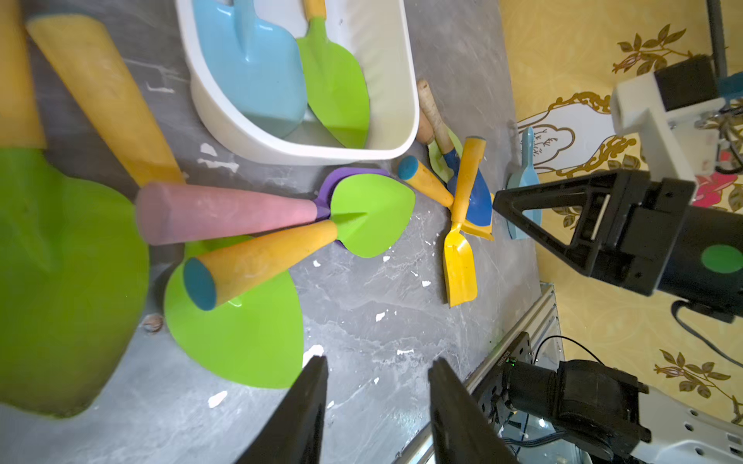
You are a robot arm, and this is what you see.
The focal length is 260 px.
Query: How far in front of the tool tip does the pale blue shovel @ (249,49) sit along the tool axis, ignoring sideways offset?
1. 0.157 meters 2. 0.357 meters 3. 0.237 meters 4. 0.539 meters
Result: 1
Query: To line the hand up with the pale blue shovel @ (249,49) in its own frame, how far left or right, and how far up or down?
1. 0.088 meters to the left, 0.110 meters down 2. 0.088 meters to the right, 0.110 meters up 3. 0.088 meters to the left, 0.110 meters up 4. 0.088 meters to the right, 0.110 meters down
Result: 3
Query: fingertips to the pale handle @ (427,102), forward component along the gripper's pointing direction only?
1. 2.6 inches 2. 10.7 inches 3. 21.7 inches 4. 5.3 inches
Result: 2
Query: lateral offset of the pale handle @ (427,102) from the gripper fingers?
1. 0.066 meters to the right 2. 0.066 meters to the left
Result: 1
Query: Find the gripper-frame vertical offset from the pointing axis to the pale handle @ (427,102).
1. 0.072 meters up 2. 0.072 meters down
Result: 1
